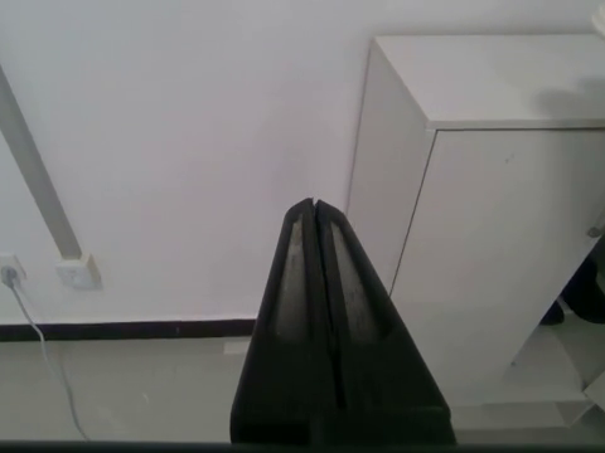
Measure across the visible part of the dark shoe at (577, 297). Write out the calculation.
True span ≈ 6.8 cm
Edge pixels: (565, 303), (602, 288)
Apparent span = √((602 − 565)² + (303 − 288)²) = 40 px
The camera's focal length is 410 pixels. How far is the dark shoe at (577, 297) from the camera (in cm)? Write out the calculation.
Distance = focal length × true span ÷ apparent span = 410 × 6.8 ÷ 40 = 69.7 cm
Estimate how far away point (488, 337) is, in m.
0.582
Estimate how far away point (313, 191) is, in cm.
70.4
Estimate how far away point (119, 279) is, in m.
0.836
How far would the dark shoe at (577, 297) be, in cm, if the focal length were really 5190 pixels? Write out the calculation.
Distance = focal length × true span ÷ apparent span = 5190 × 6.8 ÷ 40 = 882.3 cm
